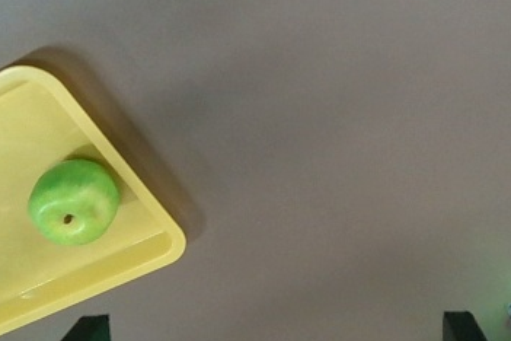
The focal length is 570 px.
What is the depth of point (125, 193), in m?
0.592
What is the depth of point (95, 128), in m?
0.522
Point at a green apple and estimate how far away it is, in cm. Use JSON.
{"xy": [73, 203], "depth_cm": 51.8}
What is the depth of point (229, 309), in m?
0.696
